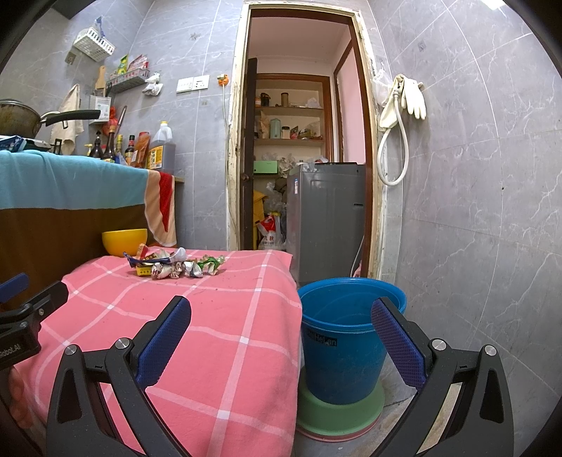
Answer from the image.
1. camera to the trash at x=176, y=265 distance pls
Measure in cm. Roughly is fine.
Approximately 37 cm.
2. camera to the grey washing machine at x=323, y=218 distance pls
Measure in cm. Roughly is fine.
Approximately 134 cm.
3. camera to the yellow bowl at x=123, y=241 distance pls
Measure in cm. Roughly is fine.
Approximately 43 cm.
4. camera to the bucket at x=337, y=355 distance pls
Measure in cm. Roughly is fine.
Approximately 37 cm.
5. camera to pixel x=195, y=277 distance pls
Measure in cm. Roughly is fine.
Approximately 38 cm.
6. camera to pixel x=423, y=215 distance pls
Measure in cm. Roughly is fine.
Approximately 78 cm.
